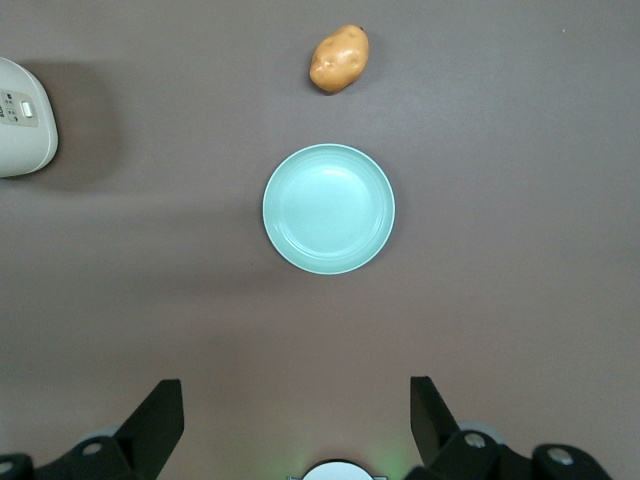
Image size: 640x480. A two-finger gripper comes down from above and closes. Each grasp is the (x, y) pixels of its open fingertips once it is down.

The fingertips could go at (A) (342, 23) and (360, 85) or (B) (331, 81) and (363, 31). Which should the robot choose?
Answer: A

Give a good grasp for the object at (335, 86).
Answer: [[322, 34], [357, 88]]

